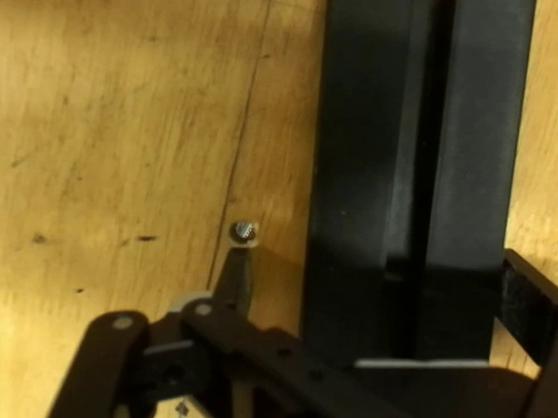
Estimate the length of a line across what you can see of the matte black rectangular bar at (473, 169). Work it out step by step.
Physical span ≈ 2.5 cm
Endpoints: (437, 167), (512, 173)
Apparent span = √((512 - 437)² + (173 - 167)²) = 75 px
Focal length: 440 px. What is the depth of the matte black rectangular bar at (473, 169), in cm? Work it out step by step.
Depth = focal length × physical span / apparent span = 440 × 2.5 / 75 = 14.7 cm
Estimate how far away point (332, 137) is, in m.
0.144
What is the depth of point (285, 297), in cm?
16.2
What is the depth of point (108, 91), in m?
0.150
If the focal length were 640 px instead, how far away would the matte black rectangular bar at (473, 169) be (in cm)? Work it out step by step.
Depth = focal length × physical span / apparent span = 640 × 2.5 / 75 = 21.3 cm
